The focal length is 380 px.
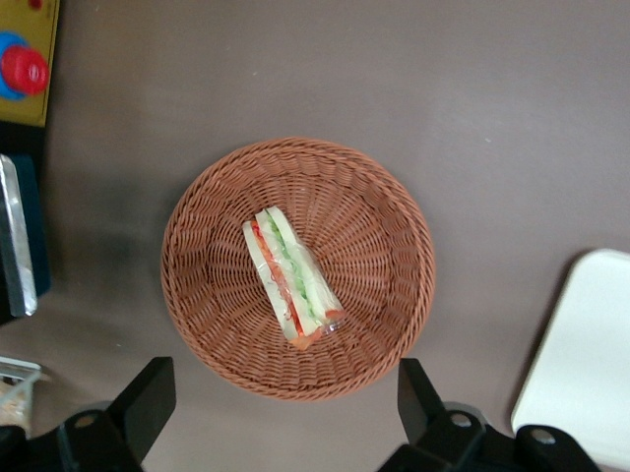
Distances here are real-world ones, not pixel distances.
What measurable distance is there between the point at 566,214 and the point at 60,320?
630mm

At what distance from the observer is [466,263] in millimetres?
450

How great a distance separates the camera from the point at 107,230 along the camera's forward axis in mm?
459

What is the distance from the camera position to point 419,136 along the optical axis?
42.1cm

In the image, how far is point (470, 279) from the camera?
454 mm

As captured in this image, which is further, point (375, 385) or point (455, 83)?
point (375, 385)

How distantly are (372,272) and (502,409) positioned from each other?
256mm

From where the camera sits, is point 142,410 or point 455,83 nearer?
point 142,410

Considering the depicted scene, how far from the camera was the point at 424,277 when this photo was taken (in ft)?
1.290

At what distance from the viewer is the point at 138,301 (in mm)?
477

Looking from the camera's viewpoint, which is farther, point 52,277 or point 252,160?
point 52,277

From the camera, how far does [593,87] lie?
40.4cm

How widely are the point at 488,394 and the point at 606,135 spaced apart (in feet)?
1.098

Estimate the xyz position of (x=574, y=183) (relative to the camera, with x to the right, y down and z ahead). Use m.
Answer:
(0.288, -0.065, 0.425)

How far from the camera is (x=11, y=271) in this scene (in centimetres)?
35.1

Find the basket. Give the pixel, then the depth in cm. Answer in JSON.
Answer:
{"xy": [393, 246], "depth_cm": 43.3}

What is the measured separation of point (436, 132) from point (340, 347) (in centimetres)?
27.4

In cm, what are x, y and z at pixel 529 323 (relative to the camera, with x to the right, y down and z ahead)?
(25.8, 10.0, 46.3)

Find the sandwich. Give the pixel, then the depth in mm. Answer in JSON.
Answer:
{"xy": [289, 281], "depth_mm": 361}
